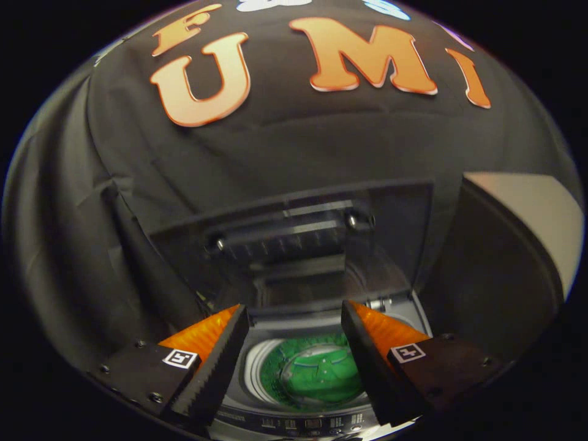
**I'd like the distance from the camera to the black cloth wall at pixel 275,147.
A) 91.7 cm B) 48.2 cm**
B

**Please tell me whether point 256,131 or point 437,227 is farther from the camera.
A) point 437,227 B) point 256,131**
A

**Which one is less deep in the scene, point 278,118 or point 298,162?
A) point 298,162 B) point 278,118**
B

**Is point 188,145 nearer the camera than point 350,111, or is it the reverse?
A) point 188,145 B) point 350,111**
B

